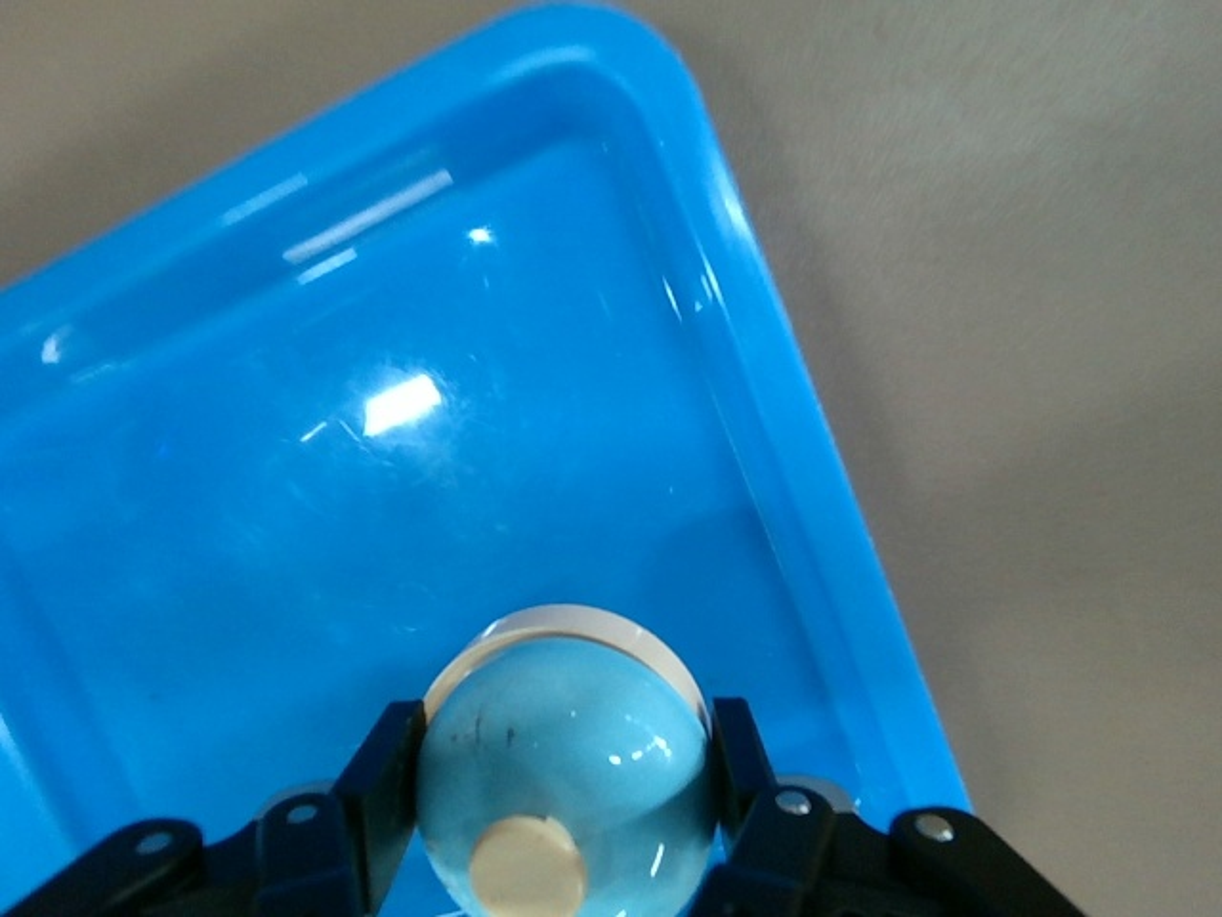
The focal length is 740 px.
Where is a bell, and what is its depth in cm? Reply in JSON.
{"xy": [575, 717], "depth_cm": 12.9}
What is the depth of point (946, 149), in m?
0.193
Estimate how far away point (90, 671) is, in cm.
26.0
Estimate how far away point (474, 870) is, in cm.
12.2
